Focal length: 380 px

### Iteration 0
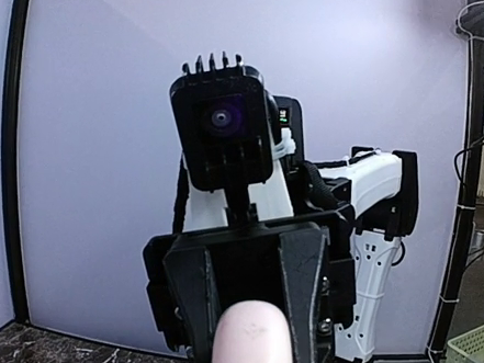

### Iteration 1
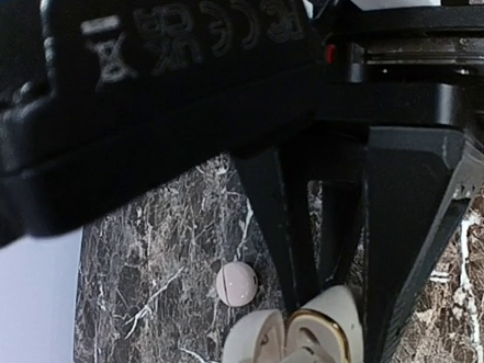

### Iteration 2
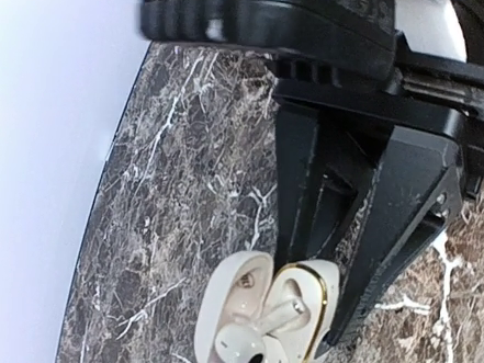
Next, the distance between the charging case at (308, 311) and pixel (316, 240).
Roughly 45 mm.
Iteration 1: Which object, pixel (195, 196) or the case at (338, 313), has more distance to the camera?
The farther one is pixel (195, 196).
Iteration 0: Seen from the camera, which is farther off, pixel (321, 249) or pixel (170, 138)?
Pixel (170, 138) is further away.
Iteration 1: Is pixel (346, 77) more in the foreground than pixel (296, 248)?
Yes
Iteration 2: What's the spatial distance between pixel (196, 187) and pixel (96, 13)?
roughly 446 mm
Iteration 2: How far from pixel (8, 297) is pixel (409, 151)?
Around 696 mm, point to point.
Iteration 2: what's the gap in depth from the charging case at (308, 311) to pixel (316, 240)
Pixel (316, 240) sits 40 mm further back.
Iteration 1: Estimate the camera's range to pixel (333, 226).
Approximately 134 mm.
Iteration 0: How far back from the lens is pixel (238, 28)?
Maybe 701 mm.
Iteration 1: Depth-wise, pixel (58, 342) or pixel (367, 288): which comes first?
That would be pixel (367, 288).
